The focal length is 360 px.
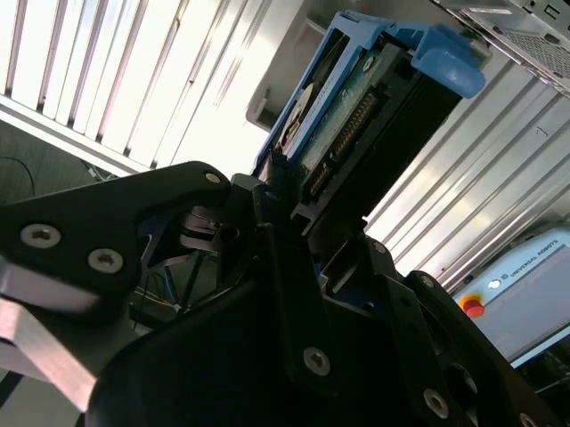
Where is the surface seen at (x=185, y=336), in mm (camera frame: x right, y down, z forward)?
(-18, 23, 65)

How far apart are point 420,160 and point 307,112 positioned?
356mm

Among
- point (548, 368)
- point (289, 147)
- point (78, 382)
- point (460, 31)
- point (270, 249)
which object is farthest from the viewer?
point (548, 368)

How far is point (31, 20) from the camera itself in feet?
1.341

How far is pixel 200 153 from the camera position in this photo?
490 millimetres

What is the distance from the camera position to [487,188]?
1.643ft

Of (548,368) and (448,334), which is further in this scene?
(548,368)

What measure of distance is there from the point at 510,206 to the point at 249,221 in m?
0.531

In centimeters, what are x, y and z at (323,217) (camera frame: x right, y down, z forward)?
(1.4, 0.2, 12.1)

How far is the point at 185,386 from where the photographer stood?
2.25 inches

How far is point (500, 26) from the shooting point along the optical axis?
31.4 centimetres

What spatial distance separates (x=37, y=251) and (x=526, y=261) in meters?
0.612

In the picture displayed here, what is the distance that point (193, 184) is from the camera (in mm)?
102

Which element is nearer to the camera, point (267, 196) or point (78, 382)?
point (78, 382)

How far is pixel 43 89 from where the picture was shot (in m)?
0.451

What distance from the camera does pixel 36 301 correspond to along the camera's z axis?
63 millimetres

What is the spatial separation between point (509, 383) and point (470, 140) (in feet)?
1.466

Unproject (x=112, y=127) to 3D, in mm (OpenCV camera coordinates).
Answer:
(-230, -114, 473)

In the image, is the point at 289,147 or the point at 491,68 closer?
the point at 289,147

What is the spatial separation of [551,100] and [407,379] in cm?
50.8

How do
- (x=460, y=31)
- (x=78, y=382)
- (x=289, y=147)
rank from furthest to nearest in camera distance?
(x=460, y=31), (x=289, y=147), (x=78, y=382)

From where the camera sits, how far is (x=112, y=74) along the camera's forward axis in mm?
437

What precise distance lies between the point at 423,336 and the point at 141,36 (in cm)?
45.3
